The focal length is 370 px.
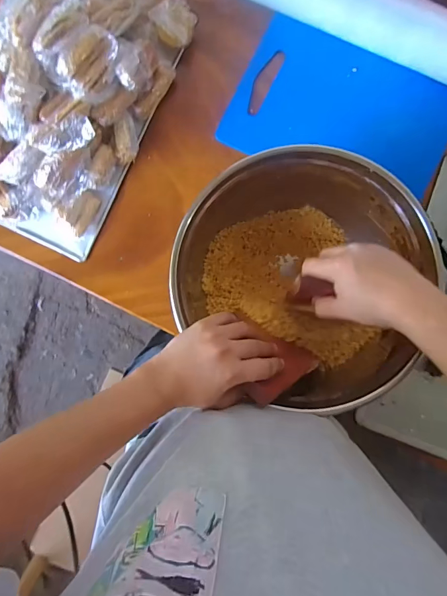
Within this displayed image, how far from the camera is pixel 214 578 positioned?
234mm

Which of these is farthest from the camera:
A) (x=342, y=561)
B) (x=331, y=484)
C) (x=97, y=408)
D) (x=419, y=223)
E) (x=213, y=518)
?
(x=419, y=223)

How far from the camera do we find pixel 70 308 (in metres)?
1.377

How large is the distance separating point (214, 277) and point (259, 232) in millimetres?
103

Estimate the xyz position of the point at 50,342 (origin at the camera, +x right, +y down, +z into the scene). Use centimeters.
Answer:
(-64.6, 15.5, 137.8)

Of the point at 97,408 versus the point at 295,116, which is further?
the point at 295,116

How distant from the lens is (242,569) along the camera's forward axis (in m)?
0.238

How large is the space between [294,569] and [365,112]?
0.610 metres

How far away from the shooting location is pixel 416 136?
582 millimetres

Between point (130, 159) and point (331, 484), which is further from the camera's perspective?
point (130, 159)

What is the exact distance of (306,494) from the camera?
0.294 meters

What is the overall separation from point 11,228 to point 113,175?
0.616 ft

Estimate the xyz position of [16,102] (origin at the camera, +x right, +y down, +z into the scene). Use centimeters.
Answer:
(-29.1, -27.5, 47.7)

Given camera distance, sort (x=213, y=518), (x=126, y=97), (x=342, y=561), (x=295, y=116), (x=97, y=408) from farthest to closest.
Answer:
(x=295, y=116), (x=126, y=97), (x=97, y=408), (x=213, y=518), (x=342, y=561)

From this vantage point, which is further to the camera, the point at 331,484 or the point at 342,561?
the point at 331,484

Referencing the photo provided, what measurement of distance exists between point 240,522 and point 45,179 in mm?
521

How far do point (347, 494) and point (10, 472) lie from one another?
28.1 cm

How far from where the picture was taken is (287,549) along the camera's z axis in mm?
252

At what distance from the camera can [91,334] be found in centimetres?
138.3

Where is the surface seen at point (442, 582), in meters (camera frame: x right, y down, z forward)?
(0.131, 0.169, 0.252)

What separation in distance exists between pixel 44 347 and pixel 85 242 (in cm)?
93.2

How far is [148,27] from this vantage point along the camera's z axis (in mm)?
547

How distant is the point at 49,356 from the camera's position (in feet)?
4.500
